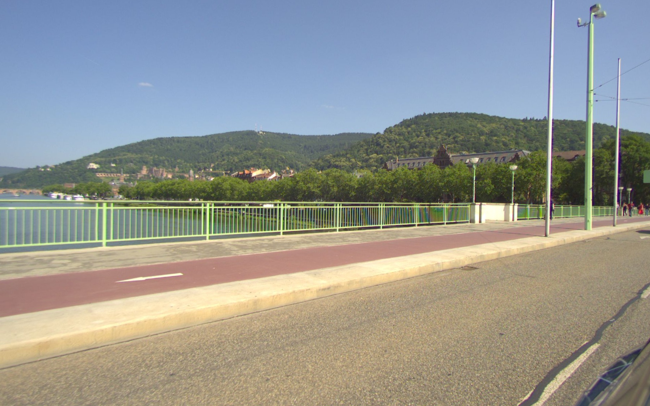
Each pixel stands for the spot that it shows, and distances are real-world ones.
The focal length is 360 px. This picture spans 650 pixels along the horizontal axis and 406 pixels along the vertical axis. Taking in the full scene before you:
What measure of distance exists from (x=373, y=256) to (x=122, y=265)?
5028 mm

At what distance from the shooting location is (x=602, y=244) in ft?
44.1

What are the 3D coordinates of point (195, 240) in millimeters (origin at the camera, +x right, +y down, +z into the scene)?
(-3489, 986, 9658)

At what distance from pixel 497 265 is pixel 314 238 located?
5021mm

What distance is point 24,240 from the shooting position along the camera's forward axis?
288 inches

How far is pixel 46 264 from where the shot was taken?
20.4 ft

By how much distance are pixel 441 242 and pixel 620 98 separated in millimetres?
19630

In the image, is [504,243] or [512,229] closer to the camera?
[504,243]

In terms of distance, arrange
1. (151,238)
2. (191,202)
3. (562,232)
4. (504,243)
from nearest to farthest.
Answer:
1. (151,238)
2. (191,202)
3. (504,243)
4. (562,232)

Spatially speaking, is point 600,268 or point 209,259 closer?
point 209,259

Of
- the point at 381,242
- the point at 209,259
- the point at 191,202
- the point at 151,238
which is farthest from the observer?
the point at 381,242

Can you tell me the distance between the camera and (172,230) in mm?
9133

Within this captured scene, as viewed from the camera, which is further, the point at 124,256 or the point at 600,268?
the point at 600,268

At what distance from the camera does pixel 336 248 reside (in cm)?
898

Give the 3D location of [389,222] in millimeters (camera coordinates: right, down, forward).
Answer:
(2720, 796, 15116)

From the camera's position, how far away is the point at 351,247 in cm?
937

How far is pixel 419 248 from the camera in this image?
31.8 feet

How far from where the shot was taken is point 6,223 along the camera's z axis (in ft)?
23.0

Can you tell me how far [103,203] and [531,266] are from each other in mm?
10015

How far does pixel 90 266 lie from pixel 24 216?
2413mm

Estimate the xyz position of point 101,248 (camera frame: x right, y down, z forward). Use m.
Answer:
(-5.00, 0.98, 7.99)

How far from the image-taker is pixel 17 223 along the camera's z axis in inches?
285

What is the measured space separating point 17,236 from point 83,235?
1.12m
